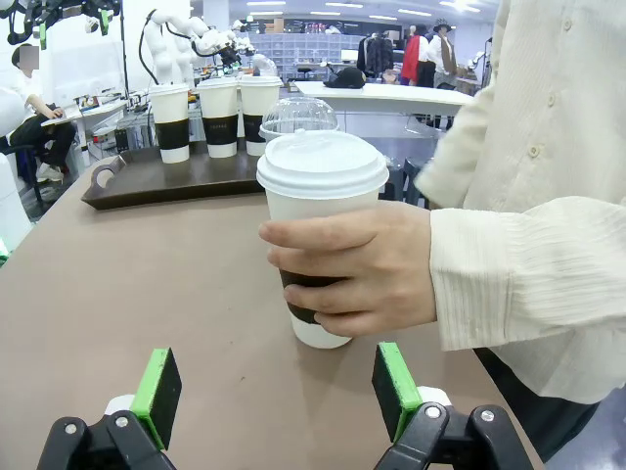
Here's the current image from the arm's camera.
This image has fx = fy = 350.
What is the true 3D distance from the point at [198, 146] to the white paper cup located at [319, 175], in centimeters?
around 65.5 centimeters
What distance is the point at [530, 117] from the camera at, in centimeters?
around 28.6 centimeters
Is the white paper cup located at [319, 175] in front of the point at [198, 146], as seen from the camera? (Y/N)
Y
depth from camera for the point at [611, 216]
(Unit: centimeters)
around 18.6 centimeters
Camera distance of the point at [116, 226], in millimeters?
around 498 millimeters
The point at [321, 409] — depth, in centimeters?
around 25.0 centimeters
